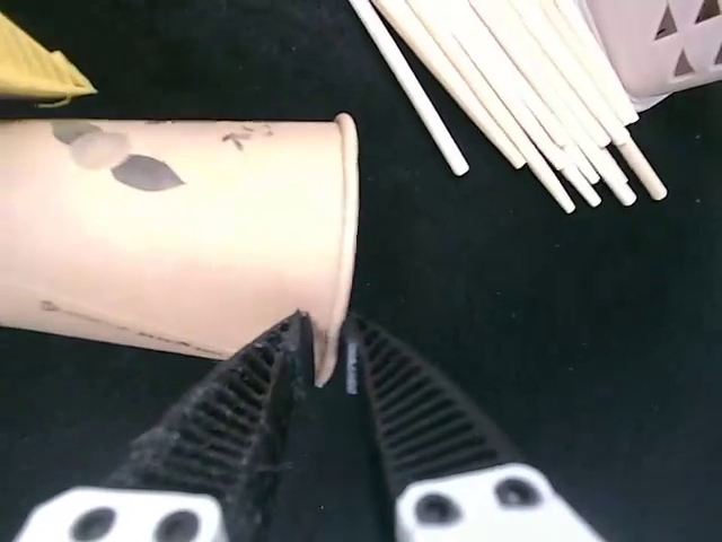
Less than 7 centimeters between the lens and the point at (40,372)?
no
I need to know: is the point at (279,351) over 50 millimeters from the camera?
yes
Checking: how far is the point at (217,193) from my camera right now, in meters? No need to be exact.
0.13 meters
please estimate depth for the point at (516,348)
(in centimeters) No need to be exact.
21 centimeters
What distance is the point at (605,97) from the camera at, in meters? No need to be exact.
0.20 meters
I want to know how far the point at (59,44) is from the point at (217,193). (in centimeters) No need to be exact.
8 centimeters
